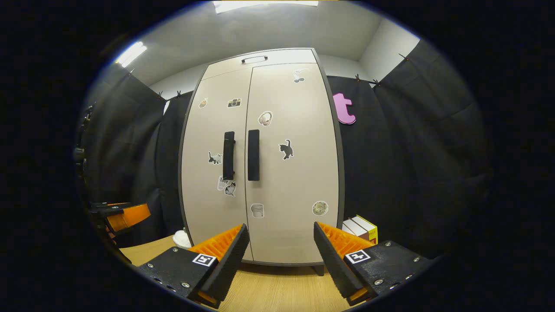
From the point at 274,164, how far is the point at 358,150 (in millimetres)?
661

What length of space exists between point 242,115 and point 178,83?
5.738 ft

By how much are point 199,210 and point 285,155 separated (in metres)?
0.326

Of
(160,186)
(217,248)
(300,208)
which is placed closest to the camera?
(217,248)

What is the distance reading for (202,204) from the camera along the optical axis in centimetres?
35.9

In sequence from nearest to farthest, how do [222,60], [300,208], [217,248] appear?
1. [217,248]
2. [300,208]
3. [222,60]

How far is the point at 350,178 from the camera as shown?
0.751 metres

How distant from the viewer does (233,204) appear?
0.348 metres

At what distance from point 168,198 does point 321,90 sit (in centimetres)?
111.2

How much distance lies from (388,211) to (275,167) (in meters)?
0.877

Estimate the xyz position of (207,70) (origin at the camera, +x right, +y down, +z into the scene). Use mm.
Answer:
(-333, -479, 464)

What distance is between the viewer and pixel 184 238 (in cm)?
36.1

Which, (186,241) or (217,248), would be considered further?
(186,241)

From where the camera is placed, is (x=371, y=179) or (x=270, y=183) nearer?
(x=270, y=183)

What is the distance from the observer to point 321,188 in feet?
1.087

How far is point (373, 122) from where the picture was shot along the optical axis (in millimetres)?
757

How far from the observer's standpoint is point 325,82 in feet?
1.219

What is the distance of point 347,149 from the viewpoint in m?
0.779

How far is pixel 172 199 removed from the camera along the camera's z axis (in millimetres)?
743

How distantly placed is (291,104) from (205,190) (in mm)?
383

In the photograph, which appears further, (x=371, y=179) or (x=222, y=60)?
(x=371, y=179)

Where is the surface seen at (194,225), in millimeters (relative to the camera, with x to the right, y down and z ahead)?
(-280, 249, 353)

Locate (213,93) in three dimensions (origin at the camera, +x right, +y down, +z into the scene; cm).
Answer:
(-23.7, -27.4, 42.0)
